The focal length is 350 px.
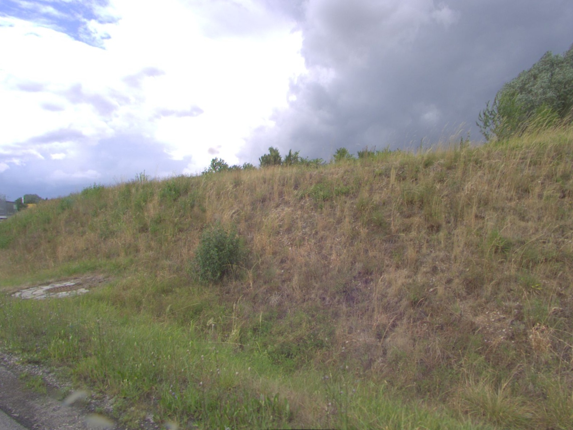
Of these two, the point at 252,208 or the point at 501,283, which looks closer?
the point at 501,283

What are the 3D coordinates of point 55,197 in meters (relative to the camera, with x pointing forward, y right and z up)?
(24.79, -15.84, 1.14)

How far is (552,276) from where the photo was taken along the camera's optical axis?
193 inches

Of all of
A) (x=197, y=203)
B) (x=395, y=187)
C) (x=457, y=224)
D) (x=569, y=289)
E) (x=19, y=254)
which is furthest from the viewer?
(x=19, y=254)

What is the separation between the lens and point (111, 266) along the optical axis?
9.31 meters

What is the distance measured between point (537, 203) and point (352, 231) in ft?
11.0

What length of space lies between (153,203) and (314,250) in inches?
315

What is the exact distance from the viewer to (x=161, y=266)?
29.2 feet

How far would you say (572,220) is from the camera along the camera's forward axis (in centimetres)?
553

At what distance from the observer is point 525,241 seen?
559 centimetres

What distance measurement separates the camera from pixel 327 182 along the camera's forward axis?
375 inches

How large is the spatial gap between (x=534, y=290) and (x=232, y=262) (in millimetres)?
5406

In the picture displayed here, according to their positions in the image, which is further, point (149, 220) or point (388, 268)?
point (149, 220)

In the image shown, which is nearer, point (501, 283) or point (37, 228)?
point (501, 283)

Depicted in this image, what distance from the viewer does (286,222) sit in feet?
27.8

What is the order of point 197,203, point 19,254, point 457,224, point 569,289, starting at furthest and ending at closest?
point 19,254 > point 197,203 > point 457,224 > point 569,289

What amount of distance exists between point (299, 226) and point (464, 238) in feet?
11.8

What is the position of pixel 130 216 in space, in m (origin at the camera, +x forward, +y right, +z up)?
(13.07, -5.68, -0.08)

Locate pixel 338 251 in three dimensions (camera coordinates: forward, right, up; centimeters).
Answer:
(696, 104, -70)

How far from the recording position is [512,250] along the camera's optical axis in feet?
18.1

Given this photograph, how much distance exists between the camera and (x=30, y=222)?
19721 mm

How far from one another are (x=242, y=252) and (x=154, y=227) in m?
4.21

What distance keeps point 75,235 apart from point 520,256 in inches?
543
